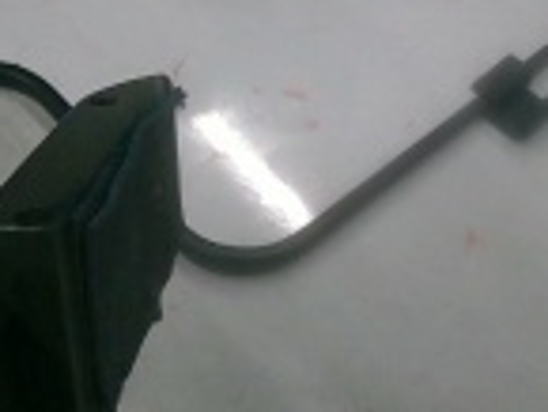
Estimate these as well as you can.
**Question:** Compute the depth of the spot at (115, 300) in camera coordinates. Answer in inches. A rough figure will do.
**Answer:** About 3 inches.

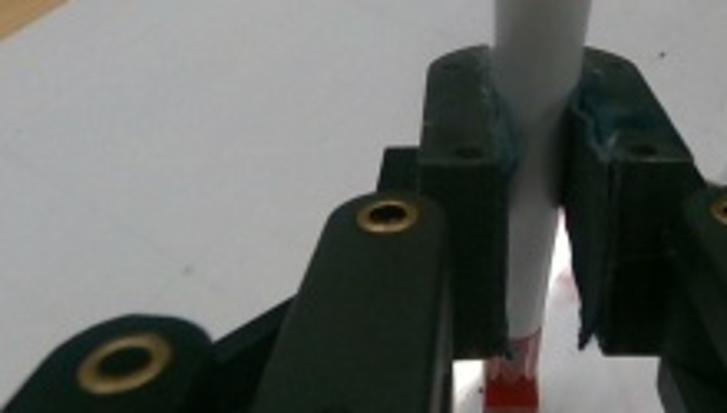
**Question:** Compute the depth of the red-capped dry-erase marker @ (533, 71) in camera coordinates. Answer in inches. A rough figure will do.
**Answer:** About 4 inches.

